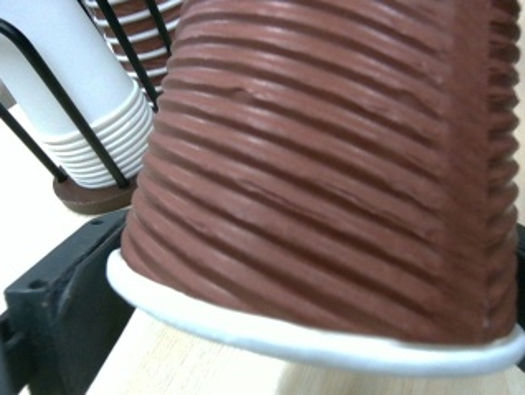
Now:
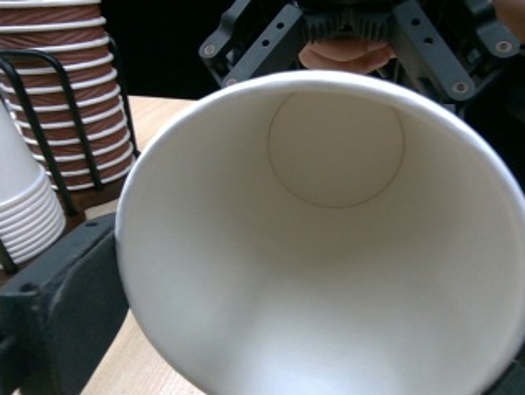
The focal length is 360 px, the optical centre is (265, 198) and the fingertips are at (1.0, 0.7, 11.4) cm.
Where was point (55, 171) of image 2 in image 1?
[147, 84]
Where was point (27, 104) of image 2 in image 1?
[111, 17]
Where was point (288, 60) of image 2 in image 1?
out of view
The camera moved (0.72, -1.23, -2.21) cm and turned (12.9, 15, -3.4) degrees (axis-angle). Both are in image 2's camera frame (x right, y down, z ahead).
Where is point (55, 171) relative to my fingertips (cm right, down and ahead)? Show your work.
Same point in image 1: (147, 84)
Lens distortion: small
With the camera's turn undone = (147, 84) rotated by (-12.9, -15, 3.4) degrees = (45, 150)
Shift in y = 150 − 171 = -21 px
Pixels from centre = 150 − 198 = -48 px
Depth = (focal length × move down − pixels from centre × move ahead) / shift = (360 × (-1.23) − (-48) × (-2.21)) / (-21) = (-442.8 − 106.08) / (-21) = -548.88 / (-21) = 26.1 cm
Right of the camera ≈ -15.4 cm
Down from the camera ≈ -2.0 cm
Offset = (right, down, depth) − fingertips = (-15.4, -2.0, 26.1) − (1.0, 0.7, 11.4) = (-16.4, -2.7, 14.7) cm
Is that point where the fingertips would close? no
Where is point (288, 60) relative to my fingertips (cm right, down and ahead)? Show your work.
Same point in image 1: out of view, so can't triangulate
Depth ≈ 16.4 cm
Right of the camera = (x − centre x) × depth / focal length = (288 − 265) × 16.4 / 360 = 1.0 cm
Down from the camera = (y − centre y) × depth / focal length = (60 − 198) × 16.4 / 360 = -6.3 cm
Offset = (right, down, depth) − fingertips = (1.0, -6.3, 16.4) − (1.0, 0.7, 11.4) = (0.0, -7.0, 5.0) cm
Is that point where the fingertips would close? no
